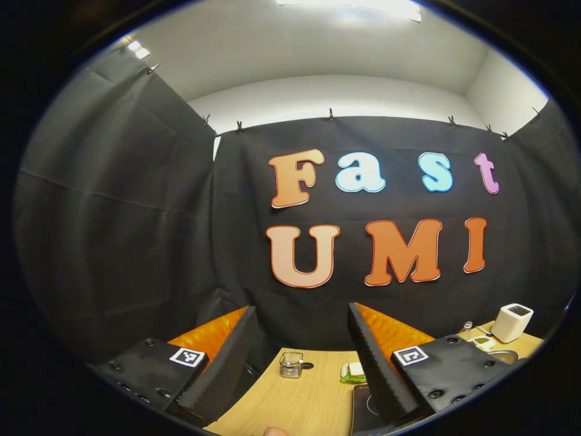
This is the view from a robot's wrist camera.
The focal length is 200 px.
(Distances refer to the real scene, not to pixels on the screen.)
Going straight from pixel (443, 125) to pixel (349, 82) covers 1.435 m.
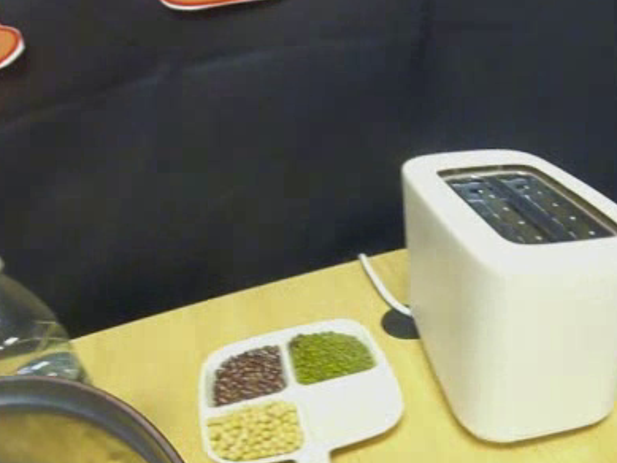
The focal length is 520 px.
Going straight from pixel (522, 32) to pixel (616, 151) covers 0.238 m.
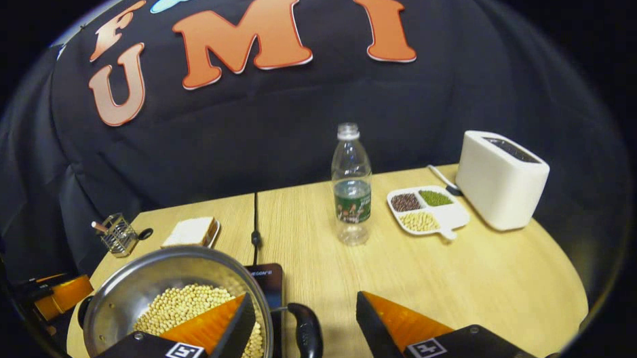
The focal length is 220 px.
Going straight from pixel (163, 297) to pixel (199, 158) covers 0.473 m.
